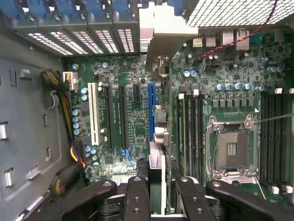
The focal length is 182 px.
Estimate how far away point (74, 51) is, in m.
0.22
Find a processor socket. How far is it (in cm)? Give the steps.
Location: (230, 147)
Opposite edges: (206, 149), (256, 148)
Size in the image = sqrt((256 - 206)^2 + (149 - 148)^2) = 50 px
Real size ≈ 7.7 cm
Depth = focal length * real size / size in the image = 182 * 7.7 / 50 = 28.0 cm
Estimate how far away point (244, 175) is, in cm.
26.6
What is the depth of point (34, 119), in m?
0.18
